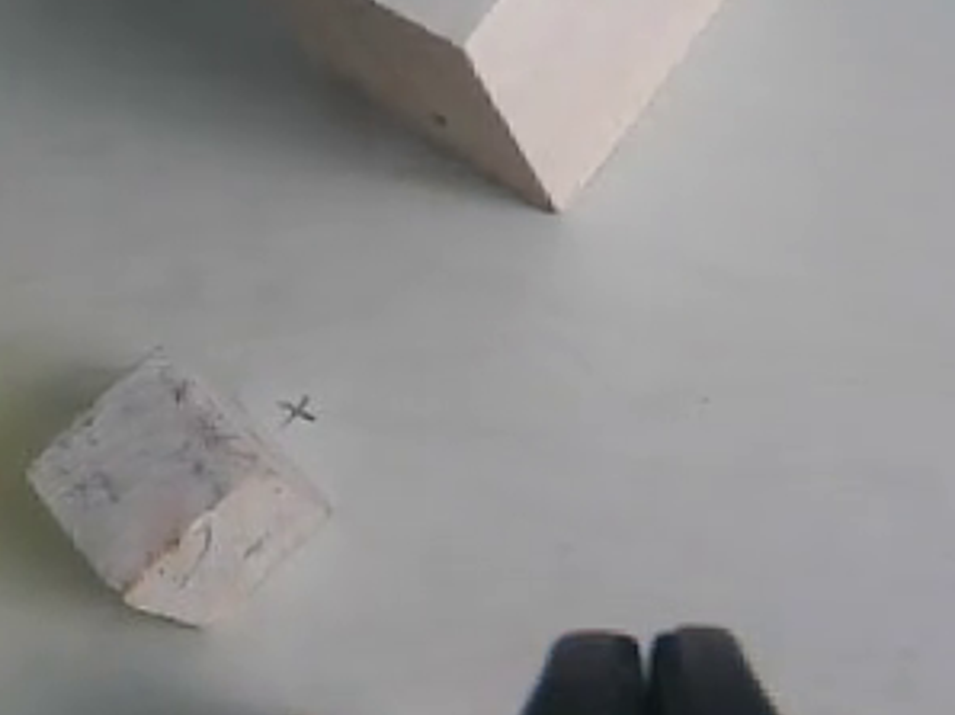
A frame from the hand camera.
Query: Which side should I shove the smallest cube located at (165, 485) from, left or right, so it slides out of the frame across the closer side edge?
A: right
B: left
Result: A
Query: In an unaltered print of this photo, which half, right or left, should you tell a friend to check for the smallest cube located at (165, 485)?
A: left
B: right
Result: A
